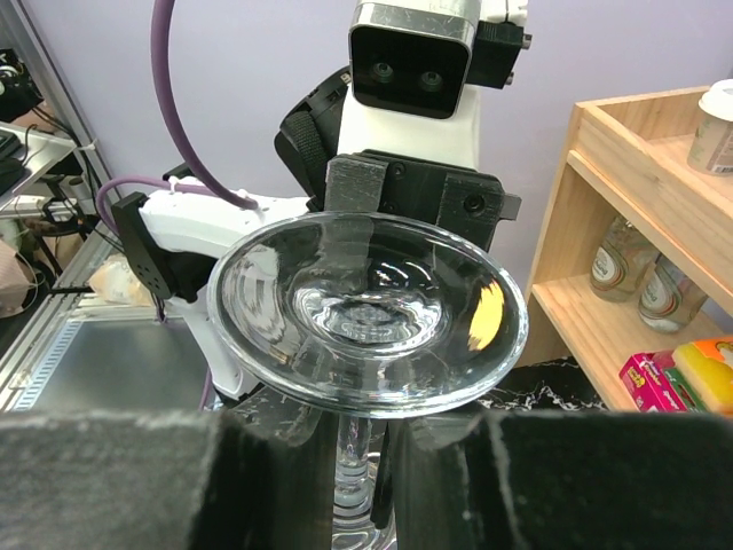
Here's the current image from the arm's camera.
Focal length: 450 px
From the camera's viewpoint, the farther of point (553, 307) and point (38, 471) is point (553, 307).
The depth of point (234, 65) is 66.2 centimeters.
In camera coordinates, point (234, 132) has a depth of 73.2 centimeters.
The 3D distance between point (553, 307) and point (237, 233) comes to 46.5 centimeters.
Relative to the camera, point (237, 233) sits at a depth of 36.1 centimeters.
For point (422, 124) versus point (677, 158), closer to the camera is point (422, 124).
The estimated distance from point (234, 65) to point (234, 132) is 10.5 centimeters.
